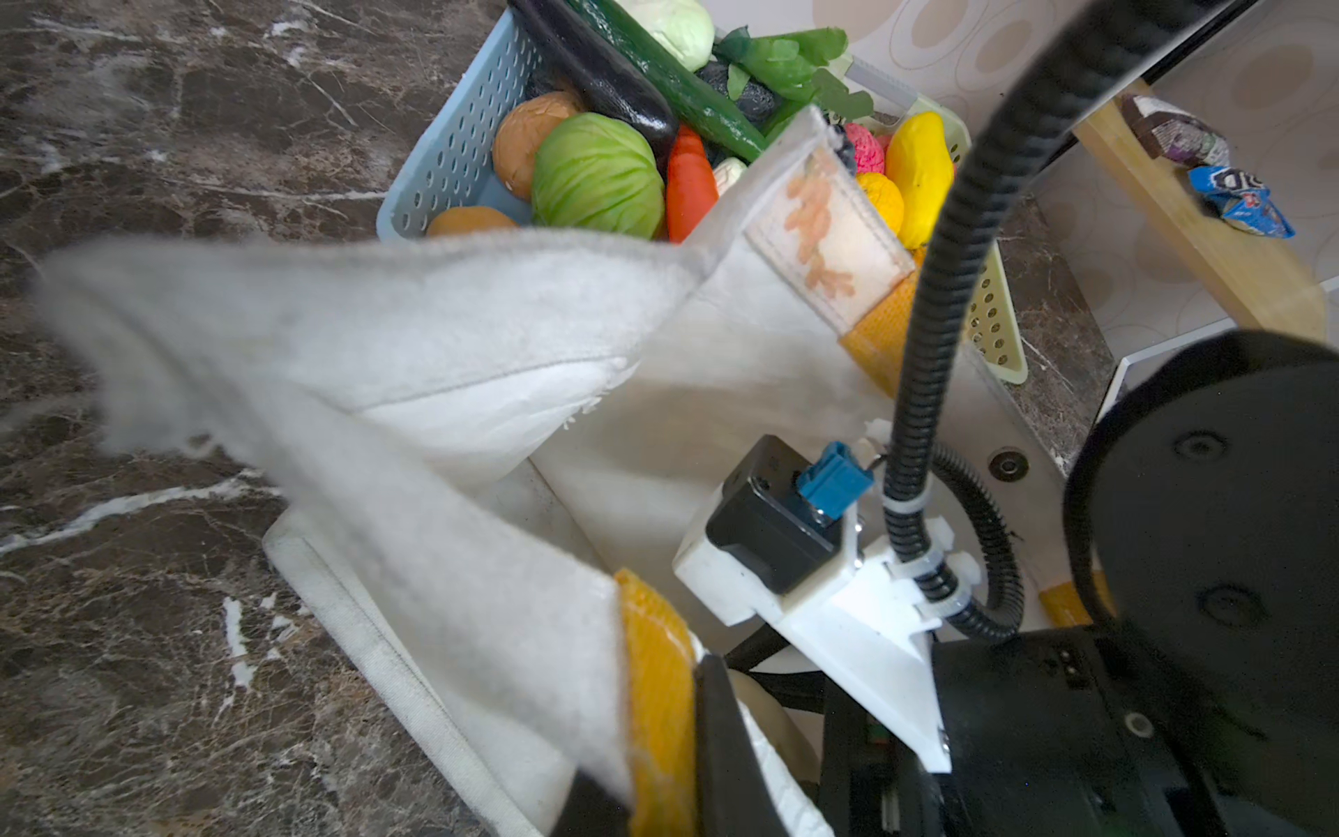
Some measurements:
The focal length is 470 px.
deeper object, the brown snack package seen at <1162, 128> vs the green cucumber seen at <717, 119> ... the brown snack package
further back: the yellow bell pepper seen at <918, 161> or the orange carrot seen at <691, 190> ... the yellow bell pepper
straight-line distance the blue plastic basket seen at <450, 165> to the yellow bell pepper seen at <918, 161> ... 38.8 cm
